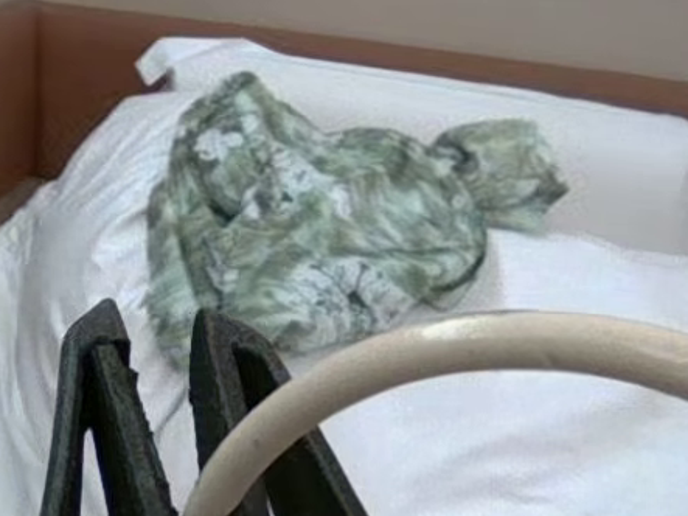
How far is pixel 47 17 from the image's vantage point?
1631 millimetres

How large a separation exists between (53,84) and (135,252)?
29.42 inches

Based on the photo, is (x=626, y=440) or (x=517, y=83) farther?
(x=517, y=83)

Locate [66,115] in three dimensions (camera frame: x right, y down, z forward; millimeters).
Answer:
(-448, -234, 1605)

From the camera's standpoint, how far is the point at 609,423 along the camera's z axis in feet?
3.23

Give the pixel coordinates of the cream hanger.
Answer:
(587, 355)

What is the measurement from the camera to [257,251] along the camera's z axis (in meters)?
0.94

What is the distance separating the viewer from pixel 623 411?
99.3cm

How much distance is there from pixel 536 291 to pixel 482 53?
2.332 feet

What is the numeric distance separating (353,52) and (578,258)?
0.70 metres

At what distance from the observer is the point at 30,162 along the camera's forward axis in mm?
1604

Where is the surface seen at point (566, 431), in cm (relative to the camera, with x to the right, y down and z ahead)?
(19.3, 15.8, 96.1)

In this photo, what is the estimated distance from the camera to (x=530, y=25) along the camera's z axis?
1640mm

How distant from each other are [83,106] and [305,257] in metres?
0.81

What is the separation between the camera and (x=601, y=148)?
4.771ft

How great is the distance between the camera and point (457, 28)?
1652mm

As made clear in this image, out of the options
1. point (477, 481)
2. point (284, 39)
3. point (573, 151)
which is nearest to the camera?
point (477, 481)

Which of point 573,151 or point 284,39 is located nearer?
point 573,151

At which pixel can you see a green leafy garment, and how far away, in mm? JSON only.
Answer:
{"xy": [325, 221], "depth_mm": 962}
